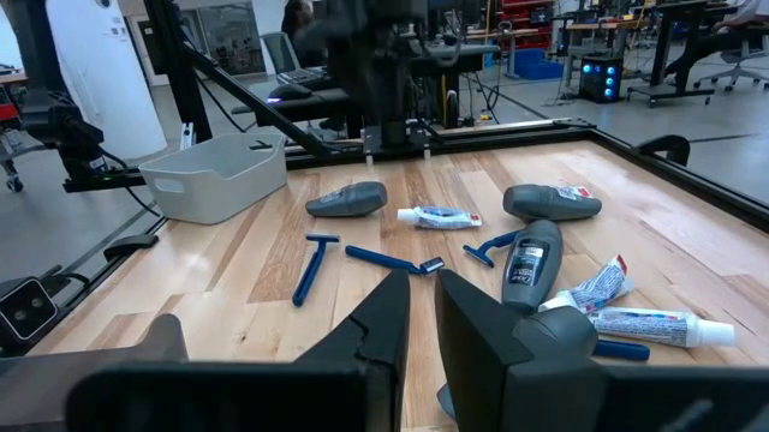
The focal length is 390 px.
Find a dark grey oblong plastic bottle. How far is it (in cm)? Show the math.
Location: (532, 202)
Opposite edges: (504, 202), (600, 202)
Apparent size = 600 - 504 = 96 px
Physical size ≈ 11.5 cm
Distance from the camera = focal length × physical size / apparent size = 390 × 11.5 / 96 = 46.7 cm
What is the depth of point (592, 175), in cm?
58.2
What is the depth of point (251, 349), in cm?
32.5
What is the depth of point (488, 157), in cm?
70.3
